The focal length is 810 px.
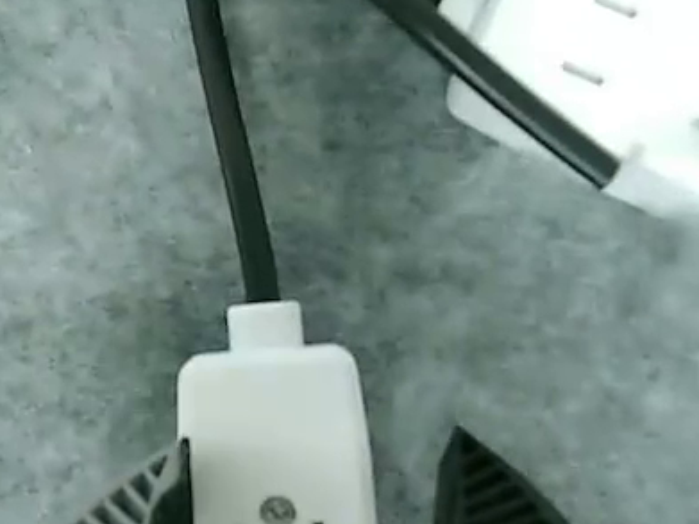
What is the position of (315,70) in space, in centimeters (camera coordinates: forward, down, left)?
(14.8, -3.4, 0.6)

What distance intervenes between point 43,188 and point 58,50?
0.082 ft

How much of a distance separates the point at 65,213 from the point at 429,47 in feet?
0.224

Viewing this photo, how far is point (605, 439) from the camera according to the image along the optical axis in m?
0.144

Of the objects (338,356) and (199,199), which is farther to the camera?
(199,199)

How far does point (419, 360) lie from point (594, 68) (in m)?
0.054

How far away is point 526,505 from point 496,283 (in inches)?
1.90

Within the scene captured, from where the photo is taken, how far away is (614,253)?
0.485 feet

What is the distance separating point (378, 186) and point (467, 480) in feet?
0.187

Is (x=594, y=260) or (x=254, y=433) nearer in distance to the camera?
(x=254, y=433)

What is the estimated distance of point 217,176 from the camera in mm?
144

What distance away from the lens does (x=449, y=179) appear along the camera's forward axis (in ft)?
0.484

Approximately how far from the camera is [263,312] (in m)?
0.122

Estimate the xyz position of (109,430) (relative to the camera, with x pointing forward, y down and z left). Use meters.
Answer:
(0.137, 0.029, 0.042)

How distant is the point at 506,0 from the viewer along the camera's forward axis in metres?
0.134

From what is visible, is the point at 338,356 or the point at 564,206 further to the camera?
the point at 564,206

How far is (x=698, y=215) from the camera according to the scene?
0.139 m

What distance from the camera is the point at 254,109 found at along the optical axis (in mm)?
146

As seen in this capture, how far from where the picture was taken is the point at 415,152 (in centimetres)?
14.8

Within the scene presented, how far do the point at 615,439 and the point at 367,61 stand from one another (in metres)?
0.080

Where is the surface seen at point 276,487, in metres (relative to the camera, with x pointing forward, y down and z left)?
(0.115, 0.033, 0.011)
